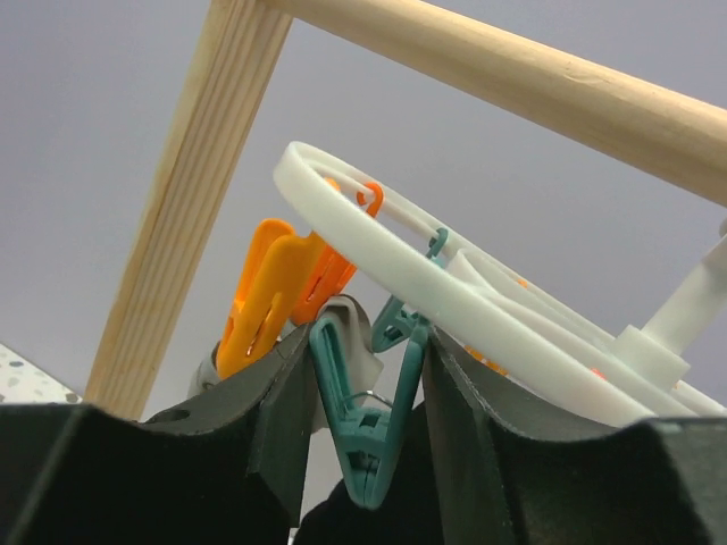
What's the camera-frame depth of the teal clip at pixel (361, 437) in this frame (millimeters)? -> 134
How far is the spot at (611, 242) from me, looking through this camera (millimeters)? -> 425
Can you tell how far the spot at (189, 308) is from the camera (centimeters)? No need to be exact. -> 56
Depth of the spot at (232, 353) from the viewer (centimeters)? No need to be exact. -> 15
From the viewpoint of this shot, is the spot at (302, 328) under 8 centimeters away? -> no
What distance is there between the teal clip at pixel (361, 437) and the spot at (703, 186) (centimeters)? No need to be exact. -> 15
